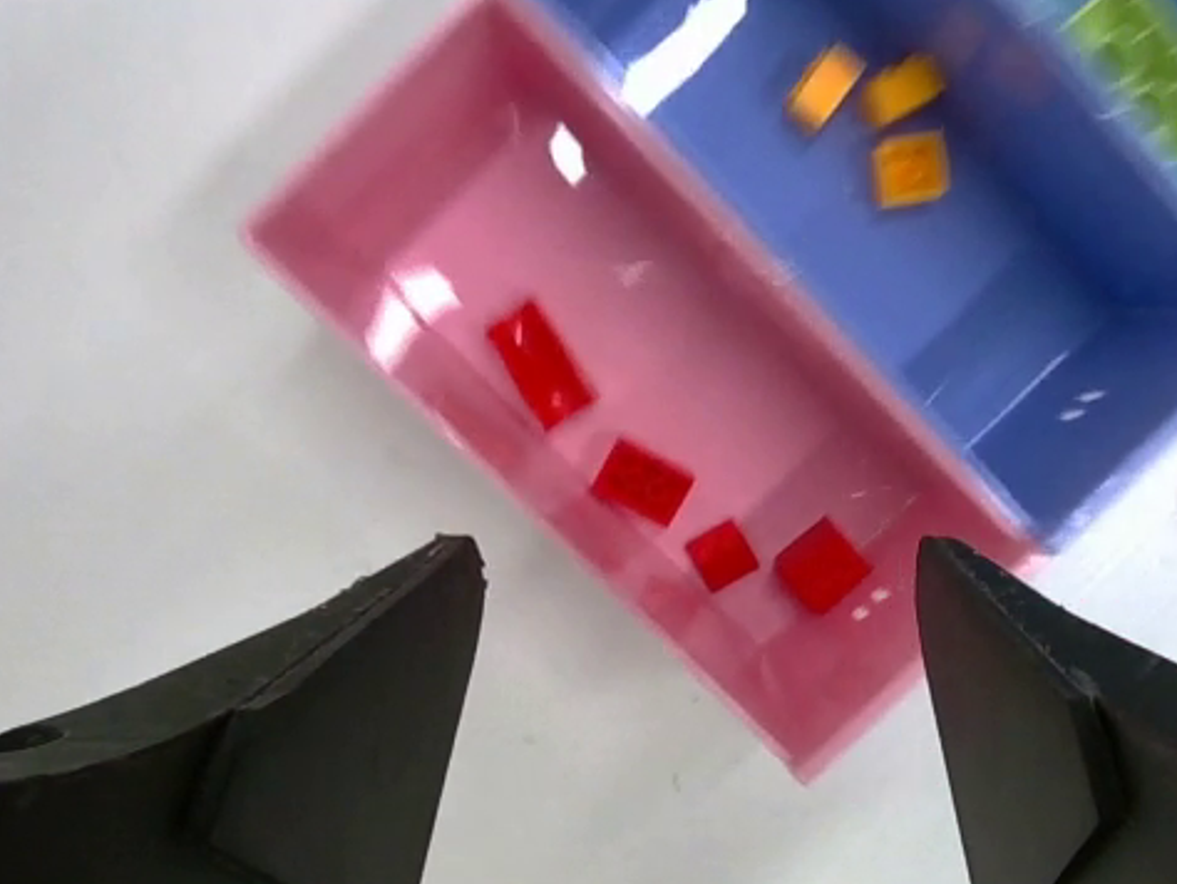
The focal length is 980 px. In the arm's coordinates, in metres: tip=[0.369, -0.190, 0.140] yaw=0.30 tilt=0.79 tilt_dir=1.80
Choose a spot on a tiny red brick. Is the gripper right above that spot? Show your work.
Tiny red brick: pixel (818, 564)
Going straight down, the gripper lands at: (681, 465)
Error right in the image ~ 0.038 m
Error up in the image ~ -0.029 m
Image right, in the arm's axes = (cos(yaw), sin(yaw)) = (cos(0.30), sin(0.30)) = (0.955, 0.296)
Image up, in the arm's axes = (-sin(yaw), cos(yaw)) = (-0.296, 0.955)
Move = error right * image right + error up * image up = 0.038 * (0.955, 0.296) + (-0.029) * (-0.296, 0.955) = (0.045, -0.016) m
Target = tip + move = (0.369, -0.190) + (0.045, -0.016) = (0.414, -0.206) m
Length of the move = sqrt(0.045**2 + (-0.016)**2) = 0.048 m
Lined up (within 0.02 m)? 0.048 >= 0.02, so no
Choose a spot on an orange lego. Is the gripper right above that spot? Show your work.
Orange lego: pixel (912, 160)
Going straight down, the gripper lands at: (681, 465)
Error right in the image ~ 0.066 m
Error up in the image ~ 0.084 m
Image right, in the arm's axes = (cos(yaw), sin(yaw)) = (cos(0.30), sin(0.30)) = (0.955, 0.296)
Image up, in the arm's axes = (-sin(yaw), cos(yaw)) = (-0.296, 0.955)
Move = error right * image right + error up * image up = 0.066 * (0.955, 0.296) + 0.084 * (-0.296, 0.955) = (0.038, 0.100) m
Target = tip + move = (0.369, -0.190) + (0.038, 0.100) = (0.407, -0.090) m
Length of the move = sqrt(0.038**2 + 0.100**2) = 0.107 m
Lined up (within 0.02 m)? 0.107 >= 0.02, so no
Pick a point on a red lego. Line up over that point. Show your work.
Red lego: pixel (542, 371)
Going straight down, the gripper lands at: (681, 465)
Error right in the image ~ -0.038 m
Error up in the image ~ 0.026 m
Image right, in the arm's axes = (cos(yaw), sin(yaw)) = (cos(0.30), sin(0.30)) = (0.955, 0.296)
Image up, in the arm's axes = (-sin(yaw), cos(yaw)) = (-0.296, 0.955)
Move = error right * image right + error up * image up = -0.038 * (0.955, 0.296) + 0.026 * (-0.296, 0.955) = (-0.044, 0.014) m
Target = tip + move = (0.369, -0.190) + (-0.044, 0.014) = (0.325, -0.176) m
Length of the move = sqrt((-0.044)**2 + 0.014**2) = 0.046 m
Lined up already (within 0.02 m)? 0.046 >= 0.02, so no
